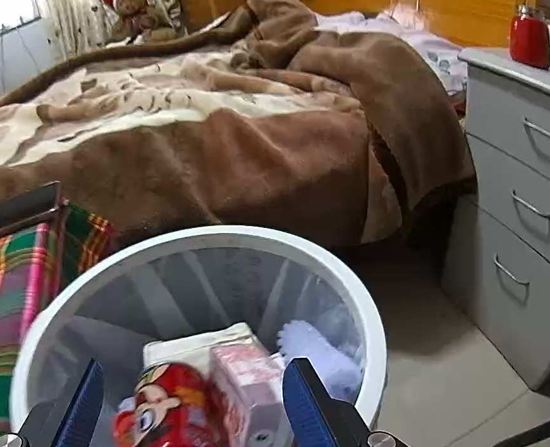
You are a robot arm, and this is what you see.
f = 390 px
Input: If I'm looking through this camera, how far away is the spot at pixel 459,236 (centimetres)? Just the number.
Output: 79.1
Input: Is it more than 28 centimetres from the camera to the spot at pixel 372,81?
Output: yes
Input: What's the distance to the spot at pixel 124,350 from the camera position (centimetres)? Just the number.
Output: 30.1
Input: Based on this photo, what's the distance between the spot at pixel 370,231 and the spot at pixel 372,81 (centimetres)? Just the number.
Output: 26.9
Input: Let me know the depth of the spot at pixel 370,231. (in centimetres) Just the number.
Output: 69.1
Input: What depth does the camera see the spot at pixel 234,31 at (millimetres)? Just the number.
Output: 1404
